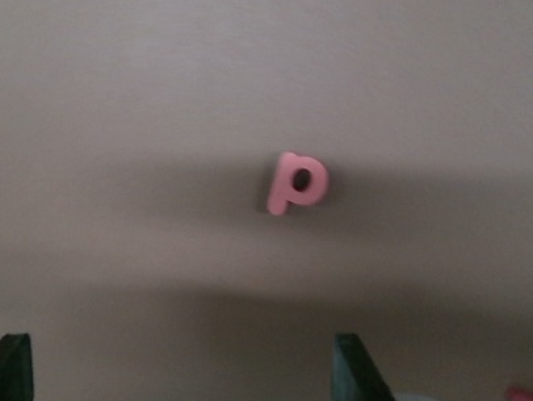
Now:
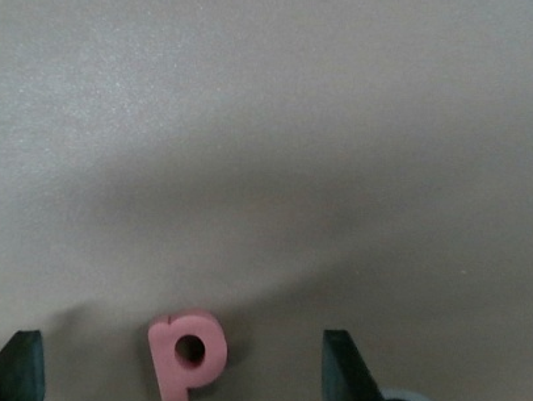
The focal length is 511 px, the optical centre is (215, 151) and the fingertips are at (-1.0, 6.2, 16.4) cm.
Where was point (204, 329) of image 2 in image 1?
[316, 170]
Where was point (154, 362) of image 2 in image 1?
[275, 174]
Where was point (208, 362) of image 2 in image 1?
[311, 191]
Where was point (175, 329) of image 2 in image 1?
[298, 162]
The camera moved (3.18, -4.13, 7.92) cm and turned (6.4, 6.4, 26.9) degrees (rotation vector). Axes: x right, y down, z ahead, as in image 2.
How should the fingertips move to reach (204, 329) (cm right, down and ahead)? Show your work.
Same point in image 1: (316, 170)
Lens distortion: small
With the camera's turn undone = (316, 170) rotated by (-6.4, -6.4, -26.9) degrees = (271, 190)
Parallax in y = 190 - 329 = -139 px
Pixels from centre = 190 - 151 = 39 px
Depth = (focal length * move down - pixels from centre * move ahead) / parallax = (511 * (-4.13) - 39 * 7.92) / (-139) = (-2110.43 - 308.88) / (-139) = -2419.31 / (-139) = 17.4 cm
Right of the camera = (x - centre x) * depth / focal length = (204 - 215) * 17.4 / 511 = -0.4 cm
Down from the camera = (y - centre y) * depth / focal length = (329 - 151) * 17.4 / 511 = 6.1 cm
Offset = (right, down, depth) - fingertips = (-0.4, 6.1, 17.4) - (-1.0, 6.2, 16.4) = (0.6, -0.1, 1.0) cm
Between the fingers? maybe
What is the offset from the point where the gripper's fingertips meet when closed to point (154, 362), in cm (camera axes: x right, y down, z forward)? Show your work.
Same point in image 1: (275, 174)
Lens distortion: small
With the camera's turn undone = (275, 174) rotated by (-6.4, -6.4, -26.9) degrees = (237, 213)
Parallax in y = 213 - 362 = -149 px
Pixels from centre = 213 - 151 = 62 px
Depth = (focal length * move down - pixels from centre * move ahead) / parallax = (511 * (-4.13) - 62 * 7.92) / (-149) = (-2110.43 - 491.04) / (-149) = -2601.47 / (-149) = 17.5 cm
Right of the camera = (x - centre x) * depth / focal length = (154 - 215) * 17.5 / 511 = -2.1 cm
Down from the camera = (y - centre y) * depth / focal length = (362 - 151) * 17.5 / 511 = 7.2 cm
Offset = (right, down, depth) - fingertips = (-2.1, 7.2, 17.5) - (-1.0, 6.2, 16.4) = (-1.1, 1.0, 1.1) cm
Between the fingers? maybe
